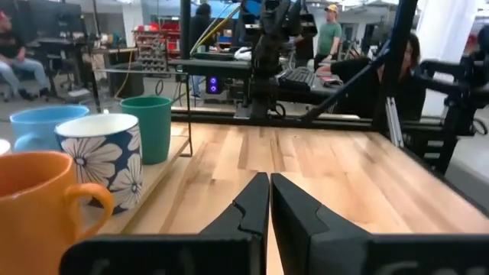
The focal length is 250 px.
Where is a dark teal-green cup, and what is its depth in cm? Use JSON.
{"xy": [150, 108], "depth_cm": 38.4}
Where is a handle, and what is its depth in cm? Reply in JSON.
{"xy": [85, 189], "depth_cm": 20.8}
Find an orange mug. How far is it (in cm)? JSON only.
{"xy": [41, 190], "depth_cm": 18.2}
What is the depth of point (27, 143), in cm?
29.2
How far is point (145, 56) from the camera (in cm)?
374.8
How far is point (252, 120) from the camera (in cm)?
64.0
